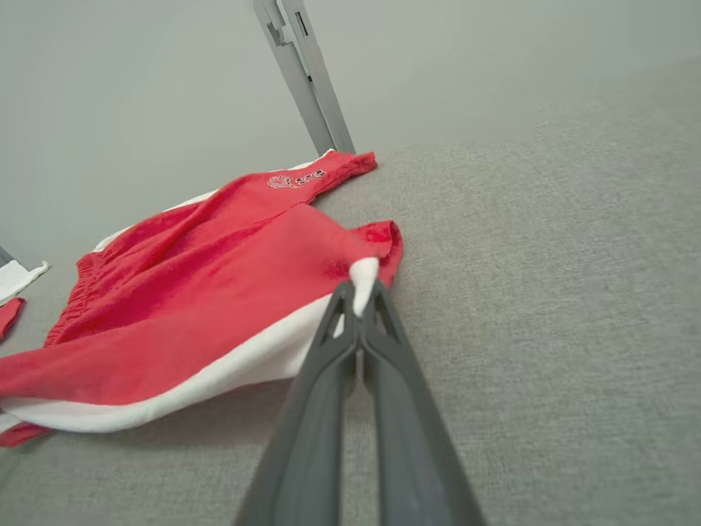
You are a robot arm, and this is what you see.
What distance is the spot at pixel (306,98) from the camera at? 65.5 cm
What distance is the spot at pixel (627,123) from the camera at? 26.2 cm
What distance is the spot at pixel (653,506) from the camera at? 11.0 cm
What distance is the spot at pixel (458,284) from the camera at? 19.8 cm
What distance is the spot at pixel (674,277) from the camera at? 15.8 cm
What distance is the spot at pixel (538,473) from the camera at? 12.7 cm
